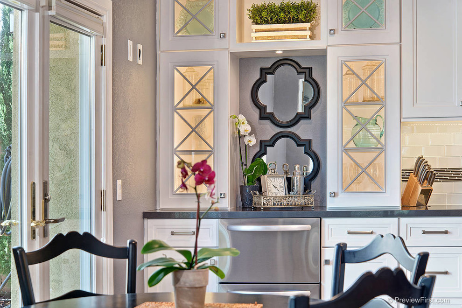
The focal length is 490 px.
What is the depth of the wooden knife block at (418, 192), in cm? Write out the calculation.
Edges: (413, 174), (402, 206)
Real size across the view ≈ 23.2 cm
Size in the image = √((413 − 402)² + (206 − 174)²) = 34 px
Depth = focal length × real size ÷ size in the image = 490 × 23.2 ÷ 34 = 334.4 cm
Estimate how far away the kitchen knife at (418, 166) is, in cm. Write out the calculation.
Edges: (422, 155), (414, 174)
Real size across the view ≈ 15.3 cm
Size in the image = √((422 − 414)² + (174 − 155)²) = 21 px
Depth = focal length × real size ÷ size in the image = 490 × 15.3 ÷ 21 = 357.0 cm
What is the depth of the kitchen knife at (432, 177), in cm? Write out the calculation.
Edges: (434, 170), (429, 185)
Real size across the view ≈ 10.9 cm
Size in the image = √((434 − 429)² + (185 − 170)²) = 16 px
Depth = focal length × real size ÷ size in the image = 490 × 10.9 ÷ 16 = 333.8 cm
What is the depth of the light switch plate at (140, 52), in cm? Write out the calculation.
Edges: (139, 43), (139, 64)
Real size across the view ≈ 13.6 cm
Size in the image = 64 − 43 = 21 px
Depth = focal length × real size ÷ size in the image = 490 × 13.6 ÷ 21 = 317.3 cm
